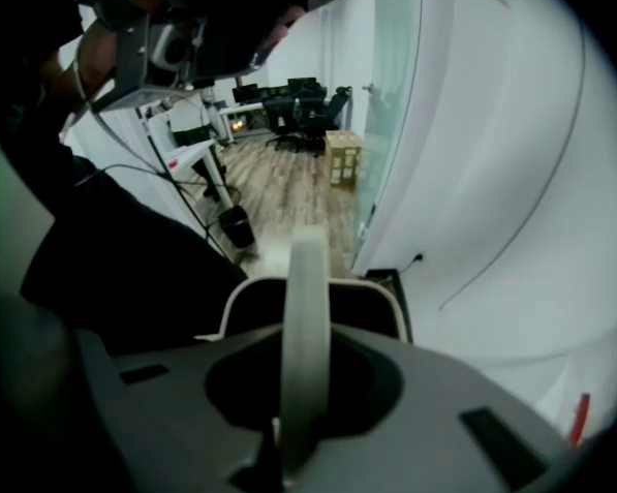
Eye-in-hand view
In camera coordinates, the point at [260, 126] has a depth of 3.51 m.
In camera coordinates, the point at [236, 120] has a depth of 3.19 m.
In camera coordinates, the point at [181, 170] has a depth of 0.66 m.
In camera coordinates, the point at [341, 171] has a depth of 1.54 m.
